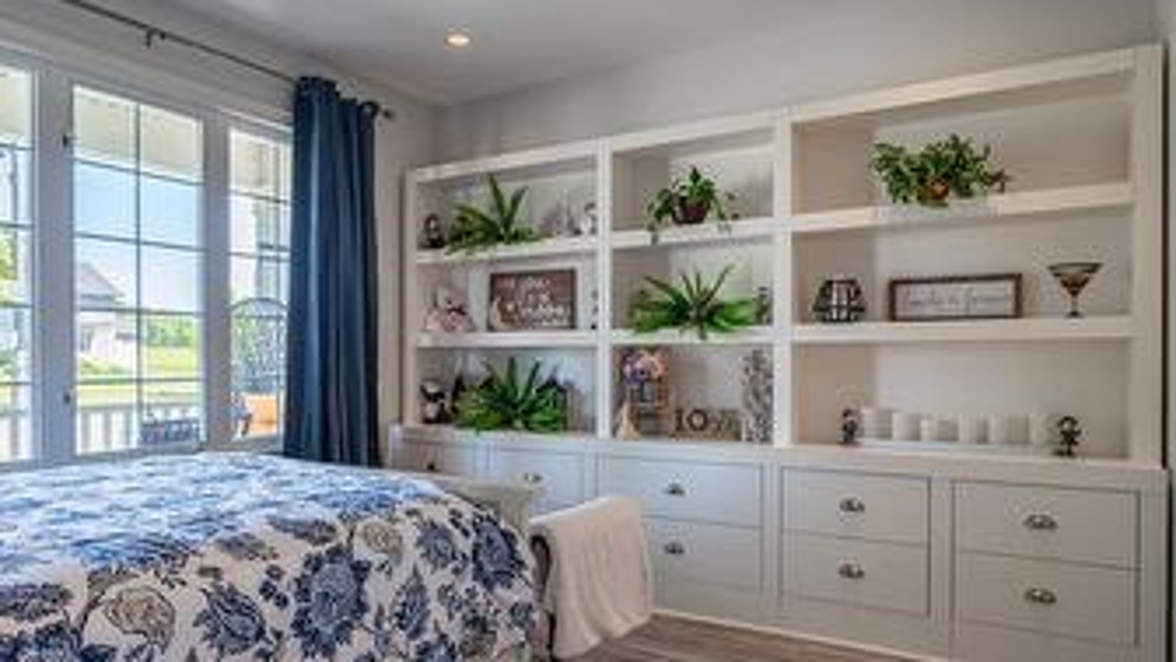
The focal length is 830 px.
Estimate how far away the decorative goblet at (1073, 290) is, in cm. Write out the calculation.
Edge pixels: (1074, 261), (1074, 318)
Real size ~ 20.6 cm
Size in the image = 318 - 261 = 57 px
Distance from the camera = focal length * real size / size in the image = 830 * 20.6 / 57 = 300.0 cm
